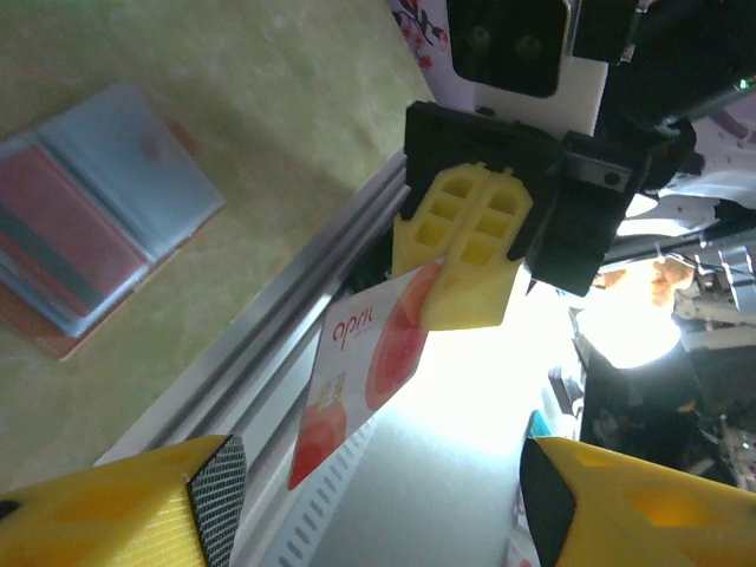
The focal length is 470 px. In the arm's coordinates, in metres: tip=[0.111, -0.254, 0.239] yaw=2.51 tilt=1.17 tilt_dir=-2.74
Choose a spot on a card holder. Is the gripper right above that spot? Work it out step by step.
Card holder: pixel (96, 226)
Where the gripper would land: (38, 451)
Offset right in the image ≈ -0.007 m (as if seen from straight overhead; perspective puts the point's pixel right of the landing spot)
Offset up in the image ≈ 0.124 m
Image right, in the arm's axes = (cos(yaw), sin(yaw)) = (cos(2.51), sin(2.51)) = (-0.807, 0.590)
Image up, in the arm's axes = (-sin(yaw), cos(yaw)) = (-0.590, -0.807)
Move = offset right × image right + offset up × image up = -0.007 × (-0.807, 0.590) + 0.124 × (-0.590, -0.807) = (-0.068, -0.104) m
New position = tip + move = (0.111, -0.254) + (-0.068, -0.104) = (0.043, -0.358) m
Distance to move = √((-0.068)² + (-0.104)²) = 0.124 m
Lined up (within 0.02 m)? 0.124 ≥ 0.02, so no
